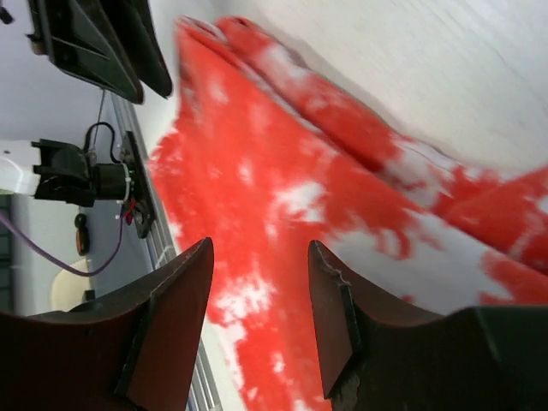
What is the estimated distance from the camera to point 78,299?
139.5cm

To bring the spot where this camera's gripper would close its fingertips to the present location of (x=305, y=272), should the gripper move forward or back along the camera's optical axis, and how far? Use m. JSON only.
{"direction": "forward", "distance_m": 0.048}

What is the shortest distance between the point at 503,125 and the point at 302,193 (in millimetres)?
102

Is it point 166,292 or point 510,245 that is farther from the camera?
point 510,245

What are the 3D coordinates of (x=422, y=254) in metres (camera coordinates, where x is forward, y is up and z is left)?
(0.149, -0.021, -0.069)

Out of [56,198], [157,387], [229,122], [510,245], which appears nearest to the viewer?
[157,387]

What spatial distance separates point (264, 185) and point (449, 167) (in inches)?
4.16

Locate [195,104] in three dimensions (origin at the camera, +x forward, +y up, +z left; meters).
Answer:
(0.298, 0.094, 0.067)

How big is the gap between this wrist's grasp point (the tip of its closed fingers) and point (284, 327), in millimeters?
95

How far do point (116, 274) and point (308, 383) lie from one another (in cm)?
60.8

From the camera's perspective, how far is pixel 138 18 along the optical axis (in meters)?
0.249

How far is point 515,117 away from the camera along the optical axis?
5.68 inches

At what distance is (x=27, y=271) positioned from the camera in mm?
2193

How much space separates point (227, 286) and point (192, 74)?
0.176 m

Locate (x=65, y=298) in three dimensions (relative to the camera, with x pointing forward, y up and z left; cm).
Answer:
(142.1, -38.8, 88.4)

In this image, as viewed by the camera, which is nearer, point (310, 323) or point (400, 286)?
point (400, 286)

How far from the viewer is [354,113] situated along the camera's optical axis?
0.197 metres

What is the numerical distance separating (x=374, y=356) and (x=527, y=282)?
9.8 centimetres

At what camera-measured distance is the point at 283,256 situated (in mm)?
207

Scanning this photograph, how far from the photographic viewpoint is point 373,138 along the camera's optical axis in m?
0.188

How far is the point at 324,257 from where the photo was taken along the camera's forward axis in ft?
0.393

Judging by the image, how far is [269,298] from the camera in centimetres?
23.5

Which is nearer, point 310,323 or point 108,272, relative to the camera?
point 310,323

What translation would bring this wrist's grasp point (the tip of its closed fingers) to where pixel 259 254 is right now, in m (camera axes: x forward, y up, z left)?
(0.097, -0.018, 0.003)

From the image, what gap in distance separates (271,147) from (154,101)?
1.208ft

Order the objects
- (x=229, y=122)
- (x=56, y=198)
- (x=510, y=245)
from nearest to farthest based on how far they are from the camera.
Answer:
(x=510, y=245), (x=229, y=122), (x=56, y=198)

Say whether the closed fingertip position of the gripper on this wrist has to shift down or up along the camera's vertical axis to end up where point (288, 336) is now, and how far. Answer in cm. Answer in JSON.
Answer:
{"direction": "down", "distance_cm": 6.8}
